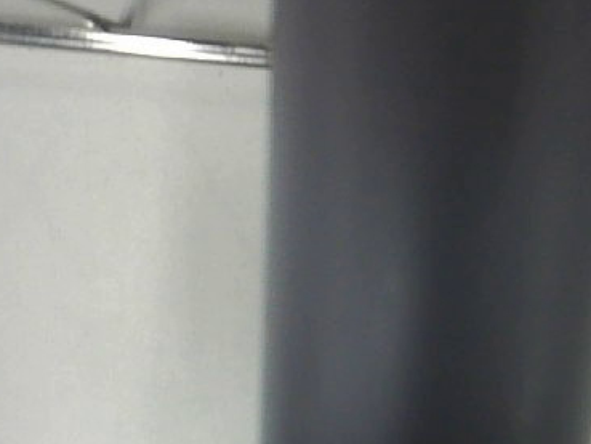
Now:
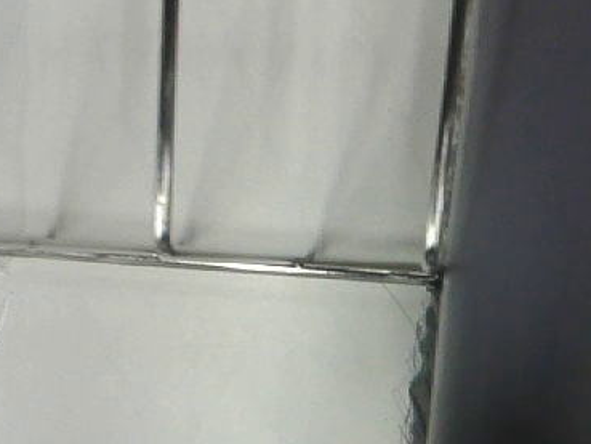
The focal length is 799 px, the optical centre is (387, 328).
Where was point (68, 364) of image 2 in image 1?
out of view
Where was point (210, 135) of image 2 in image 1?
out of view
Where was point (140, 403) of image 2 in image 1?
out of view
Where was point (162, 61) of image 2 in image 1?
out of view
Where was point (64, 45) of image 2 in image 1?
out of view
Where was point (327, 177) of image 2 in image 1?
out of view
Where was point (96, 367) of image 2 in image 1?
out of view
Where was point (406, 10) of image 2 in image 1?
out of view
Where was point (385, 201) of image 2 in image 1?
out of view
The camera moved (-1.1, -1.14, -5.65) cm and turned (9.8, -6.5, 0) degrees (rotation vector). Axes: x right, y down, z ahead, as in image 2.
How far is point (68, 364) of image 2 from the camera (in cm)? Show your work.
Match in image 1: out of view, so can't triangulate
Depth by eye ≈ 23.7 cm
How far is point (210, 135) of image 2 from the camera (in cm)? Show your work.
Match in image 1: out of view, so can't triangulate
Depth by eye ≈ 22.3 cm
